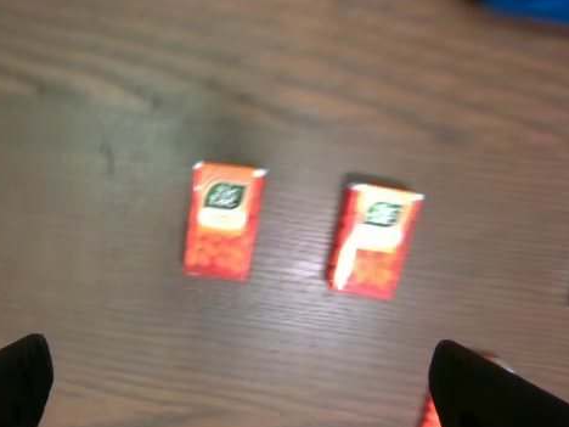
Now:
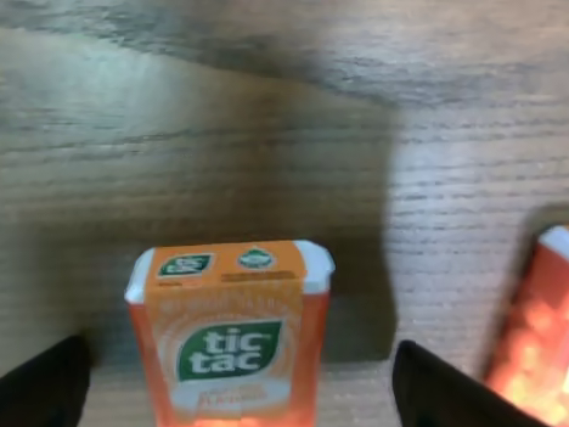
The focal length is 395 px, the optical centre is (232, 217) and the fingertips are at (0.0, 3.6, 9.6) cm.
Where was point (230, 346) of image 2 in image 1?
[225, 194]
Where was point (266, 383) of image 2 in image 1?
[237, 215]
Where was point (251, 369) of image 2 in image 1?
[231, 206]
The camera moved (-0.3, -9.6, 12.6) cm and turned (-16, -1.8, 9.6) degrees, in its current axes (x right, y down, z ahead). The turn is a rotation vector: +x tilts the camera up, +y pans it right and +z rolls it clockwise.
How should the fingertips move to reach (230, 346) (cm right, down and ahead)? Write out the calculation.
Same point in image 1: (225, 194)
Lens distortion: small
Corrected for the turn = (225, 194) rotated by (16, 1.8, -9.6) degrees = (224, 80)
Shift in y = 80 - 346 = -266 px
Pixels from centre = 80 - 217 = -137 px
Depth = (focal length * move down - pixels from centre * move ahead) / shift = (395 * (-9.6) - (-137) * 12.6) / (-266) = (-3792 - (-1726.2)) / (-266) = -2065.8 / (-266) = 7.8 cm
Right of the camera = (x - centre x) * depth / focal length = (230 - 232) * 7.8 / 395 = 0.0 cm
Down from the camera = (y - centre y) * depth / focal length = (346 - 217) * 7.8 / 395 = 2.5 cm
From the fingertips = (right, down, depth) - fingertips = (0.0, 2.5, 7.8) - (0.0, 3.6, 9.6) = (0.0, -1.1, -1.8) cm
Would closing now pinch that exact spot? maybe
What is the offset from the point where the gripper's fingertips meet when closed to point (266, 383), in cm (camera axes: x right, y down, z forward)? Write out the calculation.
Same point in image 1: (237, 215)
Lens distortion: small
Corrected for the turn = (237, 215) rotated by (16, 1.8, -9.6) degrees = (240, 100)
Shift in y = 100 - 383 = -283 px
Pixels from centre = 100 - 217 = -117 px
Depth = (focal length * move down - pixels from centre * move ahead) / shift = (395 * (-9.6) - (-117) * 12.6) / (-283) = (-3792 - (-1474.2)) / (-283) = -2317.8 / (-283) = 8.2 cm
Right of the camera = (x - centre x) * depth / focal length = (266 - 232) * 8.2 / 395 = 0.7 cm
Down from the camera = (y - centre y) * depth / focal length = (383 - 217) * 8.2 / 395 = 3.4 cm
From the fingertips = (right, down, depth) - fingertips = (0.7, 3.4, 8.2) - (0.0, 3.6, 9.6) = (0.7, -0.2, -1.4) cm
Would closing now pinch that exact spot? yes
